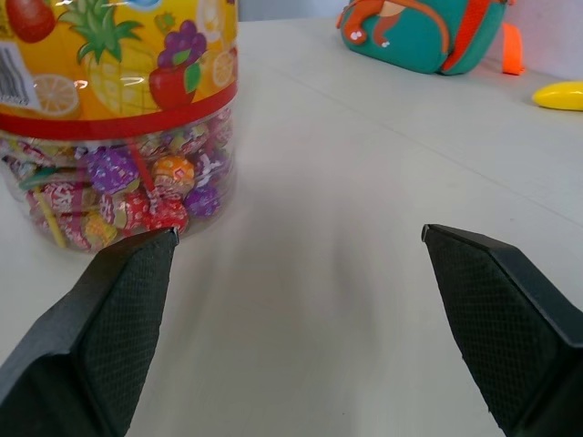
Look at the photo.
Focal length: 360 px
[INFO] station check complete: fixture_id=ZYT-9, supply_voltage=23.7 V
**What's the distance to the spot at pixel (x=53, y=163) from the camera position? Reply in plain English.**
The scene depth at the spot at pixel (x=53, y=163) is 16.2 centimeters.

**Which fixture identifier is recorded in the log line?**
ZYT-9

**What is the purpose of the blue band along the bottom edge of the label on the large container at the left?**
The band along the bottom edge of that label is red, not blue.

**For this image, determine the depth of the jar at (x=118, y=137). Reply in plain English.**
The jar at (x=118, y=137) is at a depth of 15.6 centimeters.

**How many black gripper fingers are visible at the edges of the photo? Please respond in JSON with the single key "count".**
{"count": 2}

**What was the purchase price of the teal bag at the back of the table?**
The price of the bag cannot be determined from this photo.

